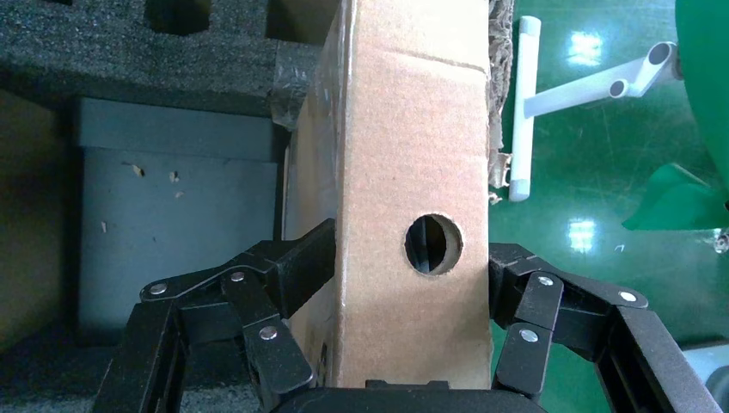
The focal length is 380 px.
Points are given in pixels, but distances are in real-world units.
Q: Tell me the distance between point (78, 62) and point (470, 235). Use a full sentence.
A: Between point (78, 62) and point (470, 235), the distance is 24.4 centimetres.
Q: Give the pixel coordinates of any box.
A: (403, 155)
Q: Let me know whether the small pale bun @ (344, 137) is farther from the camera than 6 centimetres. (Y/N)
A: I don't see a small pale bun.
